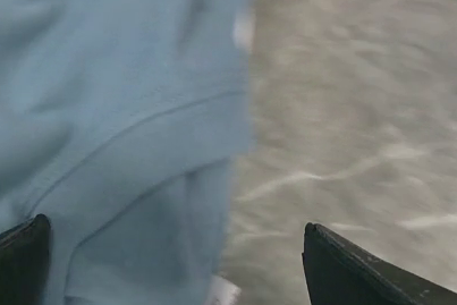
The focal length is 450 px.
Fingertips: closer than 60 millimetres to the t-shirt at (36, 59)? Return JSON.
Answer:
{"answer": false}
